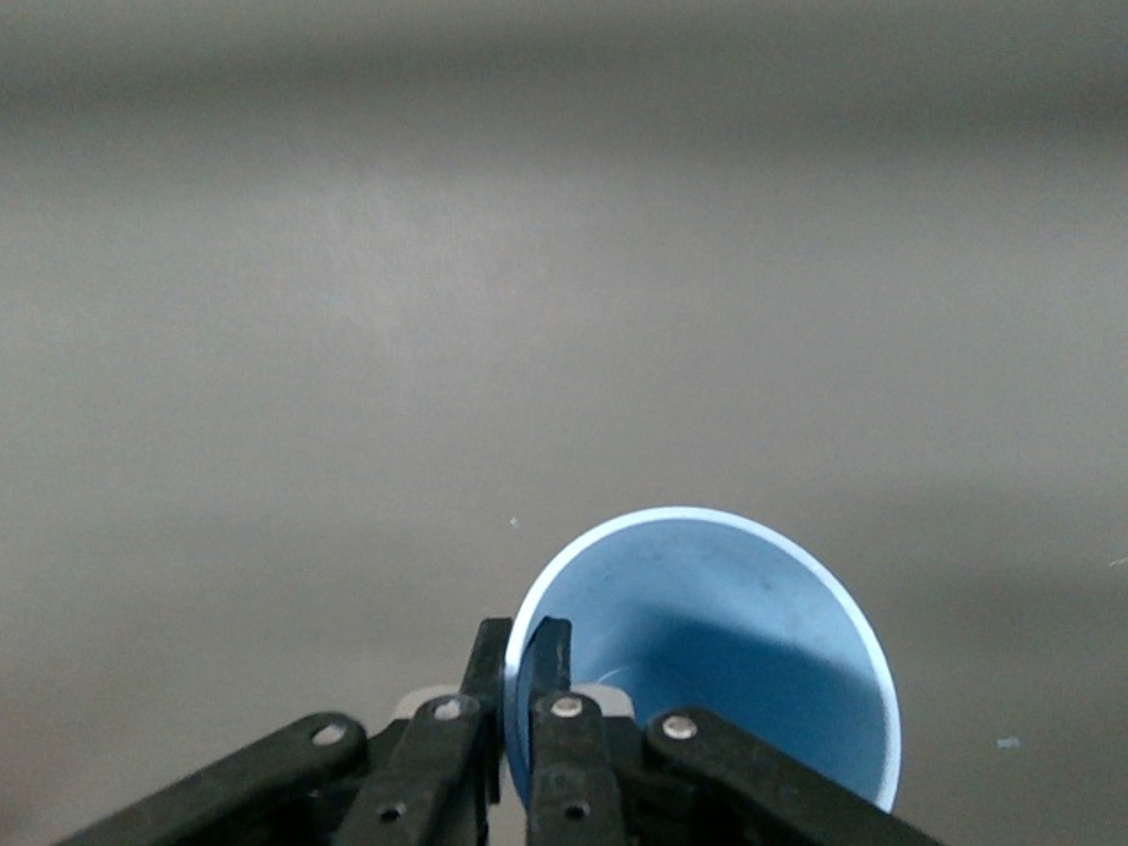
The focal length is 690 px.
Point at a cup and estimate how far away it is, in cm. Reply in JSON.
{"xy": [707, 653], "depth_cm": 19.6}
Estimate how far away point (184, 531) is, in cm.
59.3
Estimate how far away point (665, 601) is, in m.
0.20
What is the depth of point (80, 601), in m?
0.62
